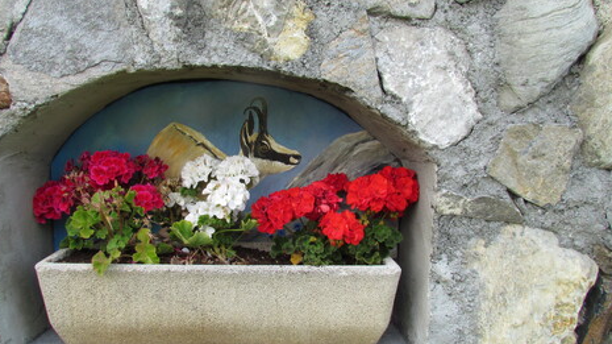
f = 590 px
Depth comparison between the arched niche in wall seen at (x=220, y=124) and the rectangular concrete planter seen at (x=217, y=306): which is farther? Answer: The arched niche in wall.
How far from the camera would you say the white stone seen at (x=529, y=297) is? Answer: Roughly 0.947 meters.
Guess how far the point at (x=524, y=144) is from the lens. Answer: Roughly 0.924 meters.
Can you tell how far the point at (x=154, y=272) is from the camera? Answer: Roughly 0.967 meters.
